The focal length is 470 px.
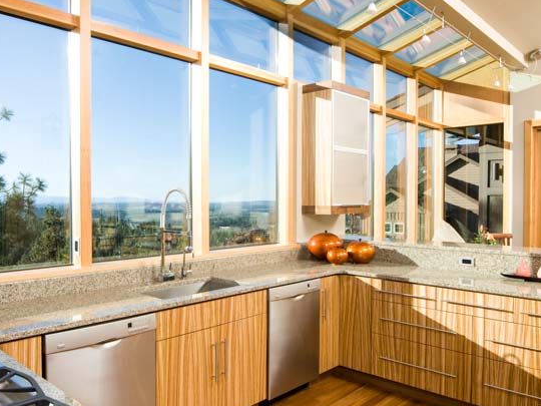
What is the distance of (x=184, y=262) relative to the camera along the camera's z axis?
309 centimetres

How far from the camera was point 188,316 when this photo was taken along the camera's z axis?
2.48 m

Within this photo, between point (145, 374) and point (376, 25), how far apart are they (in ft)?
12.7

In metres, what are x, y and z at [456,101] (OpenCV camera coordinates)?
(2.53, -1.39, 6.63)

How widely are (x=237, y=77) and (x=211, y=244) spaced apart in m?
1.35

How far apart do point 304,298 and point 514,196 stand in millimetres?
4278

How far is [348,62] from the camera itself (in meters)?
4.83

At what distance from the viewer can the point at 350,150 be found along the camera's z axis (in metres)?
4.12

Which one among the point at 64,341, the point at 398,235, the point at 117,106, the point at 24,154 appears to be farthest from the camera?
the point at 398,235

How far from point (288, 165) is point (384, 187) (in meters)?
1.71

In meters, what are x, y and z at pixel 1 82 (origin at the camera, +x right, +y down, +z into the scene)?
(-1.42, -0.64, 2.41)

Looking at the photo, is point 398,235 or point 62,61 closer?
point 62,61

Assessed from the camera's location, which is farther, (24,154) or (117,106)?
(117,106)

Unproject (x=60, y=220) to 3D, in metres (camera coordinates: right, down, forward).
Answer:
(-1.22, 0.10, 2.66)

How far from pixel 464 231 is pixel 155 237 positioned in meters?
4.88

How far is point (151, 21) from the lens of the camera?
10.3 feet

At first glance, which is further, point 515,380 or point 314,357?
point 314,357

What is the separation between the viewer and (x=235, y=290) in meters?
2.77

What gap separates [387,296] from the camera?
11.1 ft

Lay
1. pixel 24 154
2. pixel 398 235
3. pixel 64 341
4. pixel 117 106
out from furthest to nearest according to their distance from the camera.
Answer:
1. pixel 398 235
2. pixel 117 106
3. pixel 24 154
4. pixel 64 341

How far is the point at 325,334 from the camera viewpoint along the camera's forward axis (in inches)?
137

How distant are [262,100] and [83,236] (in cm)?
198

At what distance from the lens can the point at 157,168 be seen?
3204mm
